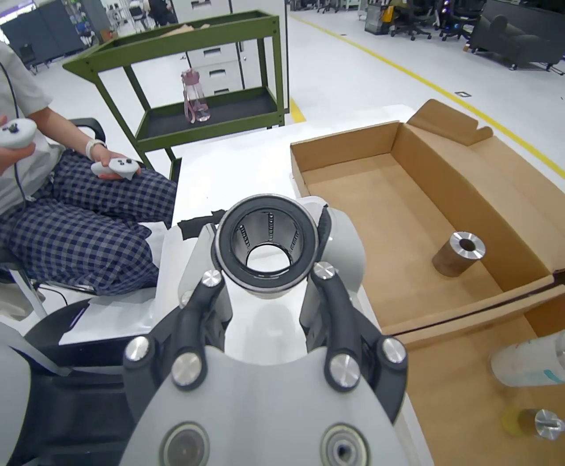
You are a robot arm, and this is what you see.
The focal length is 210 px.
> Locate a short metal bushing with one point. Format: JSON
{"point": [459, 253]}
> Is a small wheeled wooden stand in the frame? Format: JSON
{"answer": false}
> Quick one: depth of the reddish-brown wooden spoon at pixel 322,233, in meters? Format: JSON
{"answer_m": null}
